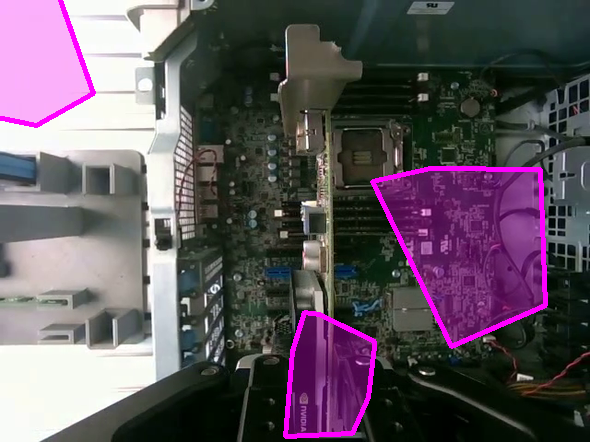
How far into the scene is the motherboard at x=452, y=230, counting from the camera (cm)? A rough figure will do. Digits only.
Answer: 38
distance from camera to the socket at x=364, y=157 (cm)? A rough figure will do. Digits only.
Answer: 37
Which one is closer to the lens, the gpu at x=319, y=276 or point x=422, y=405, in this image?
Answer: point x=422, y=405
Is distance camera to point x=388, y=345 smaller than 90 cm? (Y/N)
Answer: Y
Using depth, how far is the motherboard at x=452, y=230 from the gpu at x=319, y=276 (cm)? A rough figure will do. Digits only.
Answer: 27
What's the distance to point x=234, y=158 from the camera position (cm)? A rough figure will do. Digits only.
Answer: 37
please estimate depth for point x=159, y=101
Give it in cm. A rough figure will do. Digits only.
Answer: 23
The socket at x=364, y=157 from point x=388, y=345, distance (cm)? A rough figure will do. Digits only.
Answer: 20
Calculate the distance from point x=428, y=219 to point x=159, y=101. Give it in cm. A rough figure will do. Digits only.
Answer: 27
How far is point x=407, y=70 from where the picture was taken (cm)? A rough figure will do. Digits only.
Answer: 37
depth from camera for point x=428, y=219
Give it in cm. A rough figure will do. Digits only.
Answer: 37
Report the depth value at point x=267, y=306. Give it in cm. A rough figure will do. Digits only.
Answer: 38
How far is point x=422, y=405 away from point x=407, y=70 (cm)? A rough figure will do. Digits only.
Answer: 35
